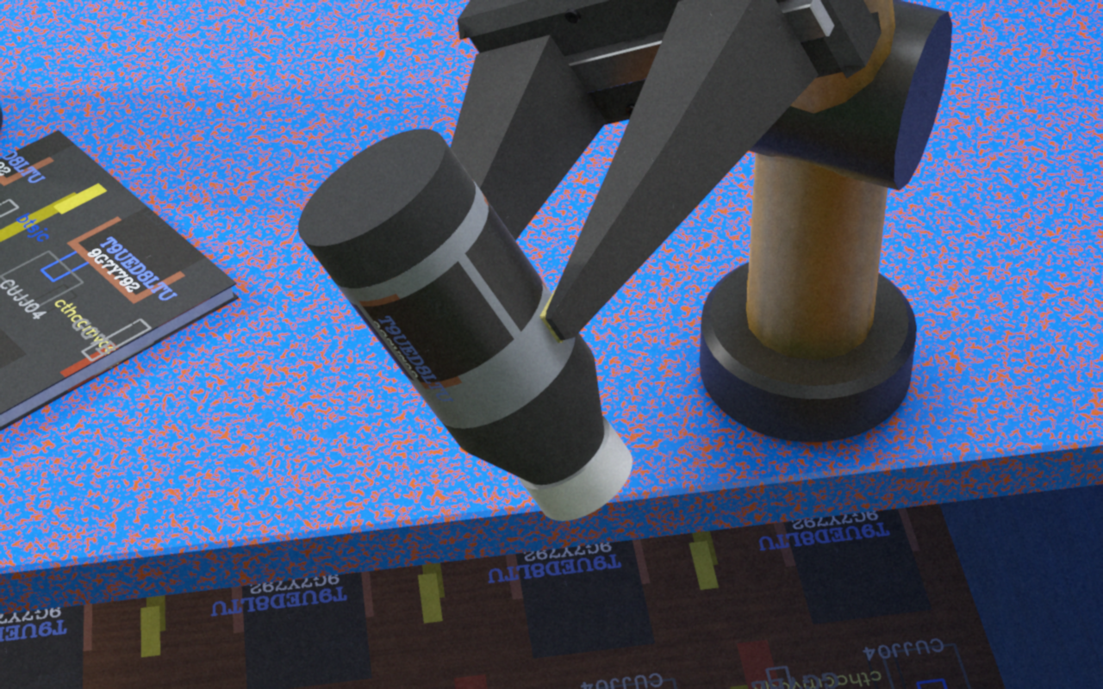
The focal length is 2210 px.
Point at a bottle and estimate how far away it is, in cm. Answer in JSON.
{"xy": [466, 319], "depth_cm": 57.0}
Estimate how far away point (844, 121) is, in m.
0.854
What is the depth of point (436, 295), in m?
0.565
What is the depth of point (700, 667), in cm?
185.6
